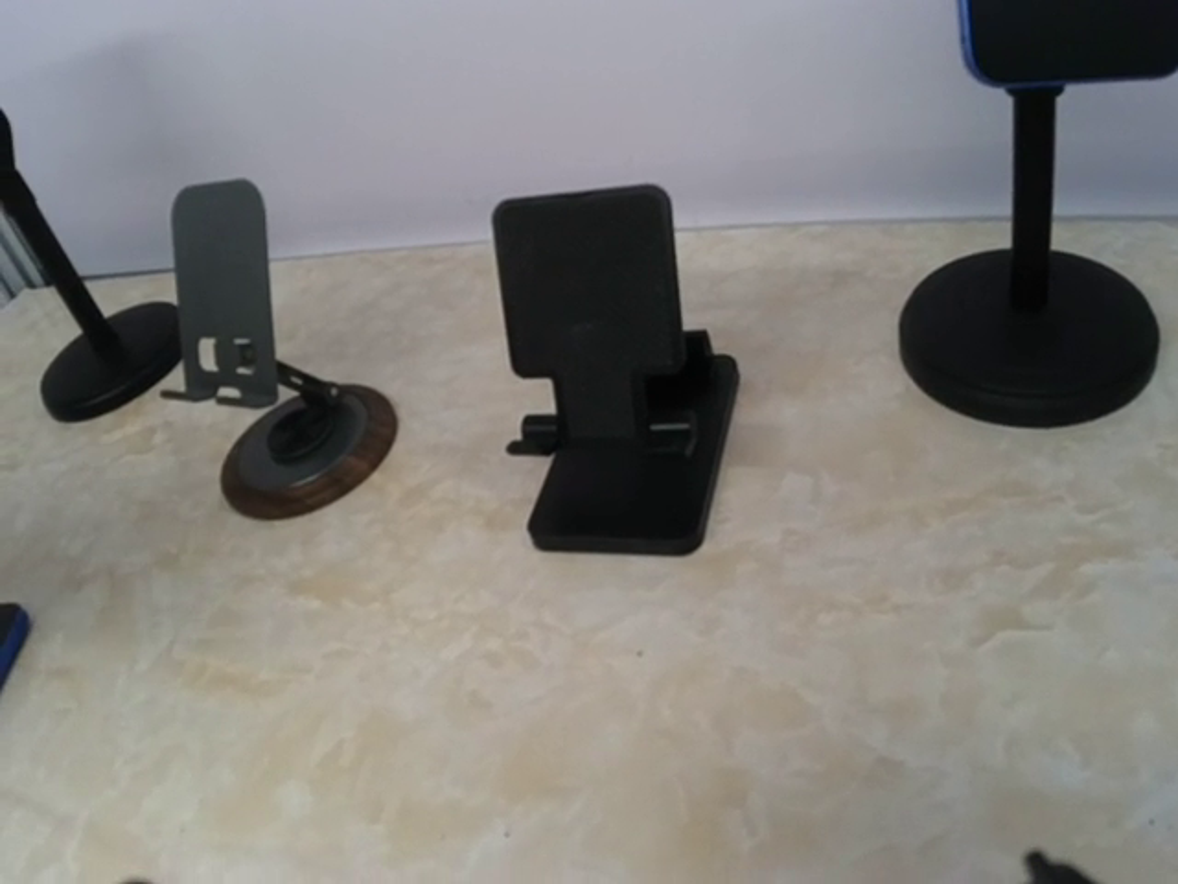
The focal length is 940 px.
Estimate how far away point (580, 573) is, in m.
0.35
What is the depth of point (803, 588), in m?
0.32
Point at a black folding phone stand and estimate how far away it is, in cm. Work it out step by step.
Pixel: (635, 433)
Opposite edges: (608, 190), (632, 552)
Size in pixels = √((632 - 608)² + (552 - 190)²) = 363 px
Actual size ≈ 13.4 cm
Distance = focal length × actual size / size in pixels = 940 × 13.4 / 363 = 34.7 cm
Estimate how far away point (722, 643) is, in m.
0.31
